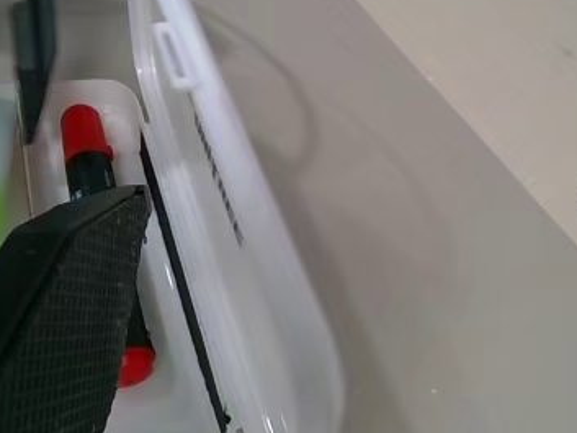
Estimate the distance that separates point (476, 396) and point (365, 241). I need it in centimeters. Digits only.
7.8
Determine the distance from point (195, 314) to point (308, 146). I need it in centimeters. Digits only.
11.2
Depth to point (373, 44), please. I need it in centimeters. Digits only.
38.1
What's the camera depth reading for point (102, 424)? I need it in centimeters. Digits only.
8.5
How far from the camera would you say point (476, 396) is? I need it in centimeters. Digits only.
23.4
